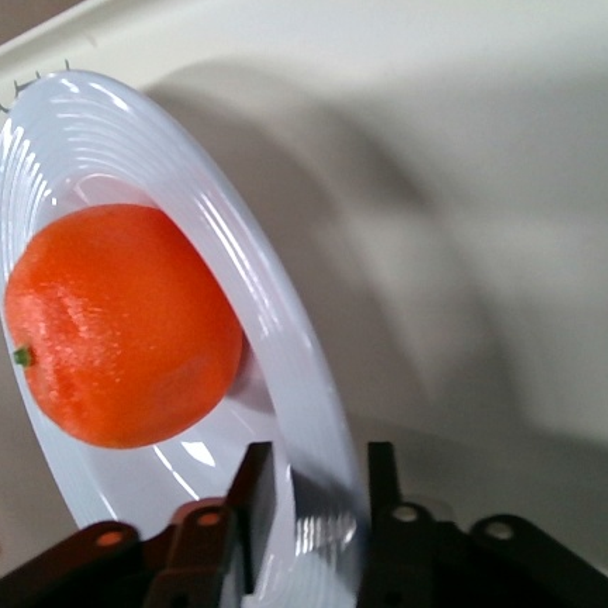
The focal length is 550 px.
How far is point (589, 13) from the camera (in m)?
0.100
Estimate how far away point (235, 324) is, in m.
0.161
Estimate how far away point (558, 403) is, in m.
0.125
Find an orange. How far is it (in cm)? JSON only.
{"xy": [124, 330], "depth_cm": 14.2}
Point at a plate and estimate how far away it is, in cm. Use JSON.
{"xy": [85, 140], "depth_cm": 15.9}
